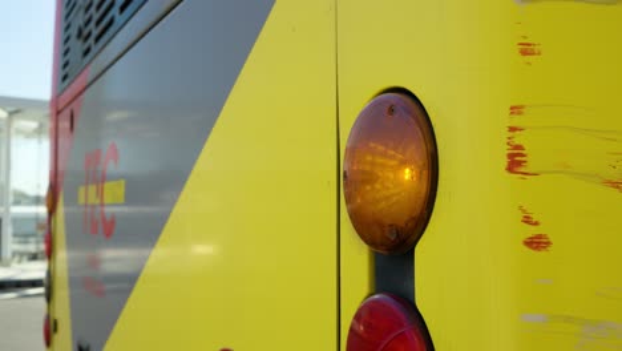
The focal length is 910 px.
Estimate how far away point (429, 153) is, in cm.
76.7
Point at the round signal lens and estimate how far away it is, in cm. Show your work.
Location: (390, 173)
Endpoints: (387, 253), (394, 93)
Size in the image = √((394 - 387)² + (253 - 93)²) = 160 px
Real size ≈ 14.0 cm
Distance = focal length · real size / size in the image = 910 · 14.0 / 160 = 79.6 cm
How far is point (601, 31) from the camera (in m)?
0.730
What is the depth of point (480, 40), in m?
0.734
